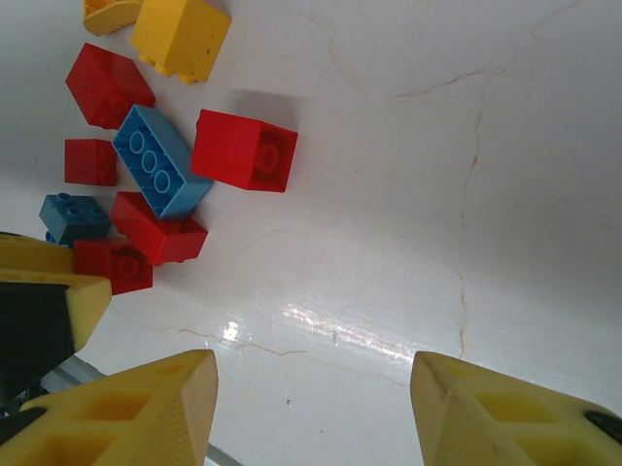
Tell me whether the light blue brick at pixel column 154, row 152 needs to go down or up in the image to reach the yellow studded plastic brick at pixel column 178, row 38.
up
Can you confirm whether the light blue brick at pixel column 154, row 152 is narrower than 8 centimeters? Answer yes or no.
yes
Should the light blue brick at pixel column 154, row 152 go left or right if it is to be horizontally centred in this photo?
right
